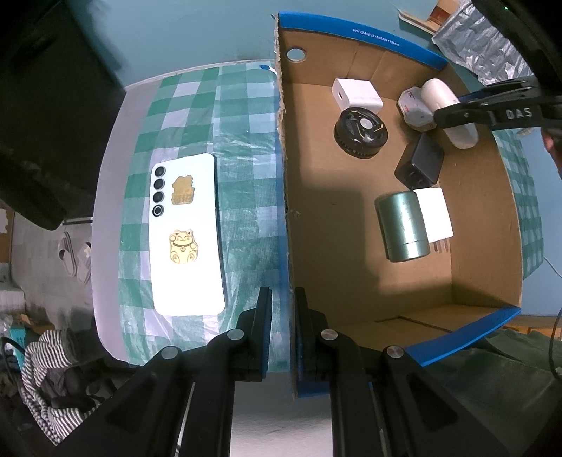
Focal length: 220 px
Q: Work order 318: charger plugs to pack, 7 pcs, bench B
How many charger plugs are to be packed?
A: 7 pcs
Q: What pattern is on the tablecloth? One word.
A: Checked
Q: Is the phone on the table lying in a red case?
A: No, it looks white.
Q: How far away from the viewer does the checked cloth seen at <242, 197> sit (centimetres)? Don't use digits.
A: twenty-one centimetres
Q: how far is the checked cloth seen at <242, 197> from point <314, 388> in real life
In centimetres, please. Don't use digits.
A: seventeen centimetres
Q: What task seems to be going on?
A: Robot arms seem to be moving small items into or out of a cardboard box.
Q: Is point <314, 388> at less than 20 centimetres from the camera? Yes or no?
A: yes
